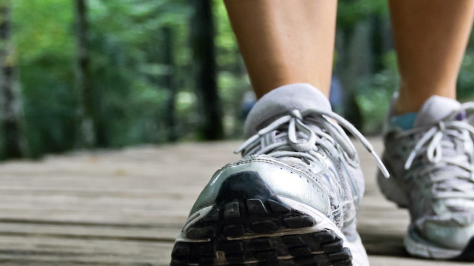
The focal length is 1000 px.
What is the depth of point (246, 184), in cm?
57.2
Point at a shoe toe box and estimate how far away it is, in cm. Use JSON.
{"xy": [263, 184], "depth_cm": 57.1}
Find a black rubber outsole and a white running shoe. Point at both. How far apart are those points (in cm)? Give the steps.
Black rubber outsole: pixel (256, 242), depth: about 58.0 cm
White running shoe: pixel (279, 201), depth: about 56.9 cm
Offset in the image plane: about 2.7 cm
Depth offset = 58.0 - 56.9 = 1.1 cm
Distance = sqrt(offset in the image plane^2 + depth offset^2) = sqrt(2.7^2 + 1.1^2) = 2.9 cm
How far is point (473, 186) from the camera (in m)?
0.791
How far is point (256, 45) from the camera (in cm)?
70.3
